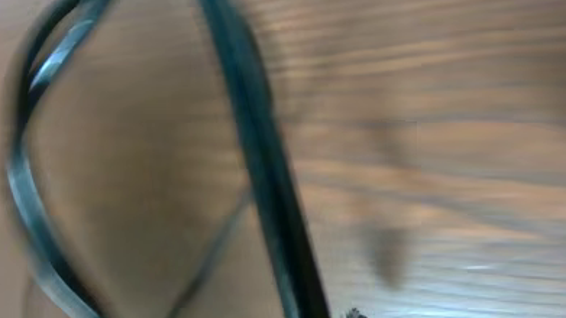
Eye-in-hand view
Order point 145,44 and point 313,78 by distance to the camera: which is closest?
=> point 313,78
What's the distance between point 10,224 and point 26,229 (centimeters)?
=> 2.2 cm
Please determine how far apart point 109,195 and point 168,42 are. Answer in centimeters.
=> 11.0 cm
If I'm looking through this camera, how far away is point 26,229 (centimeters)?
=> 37.8 cm
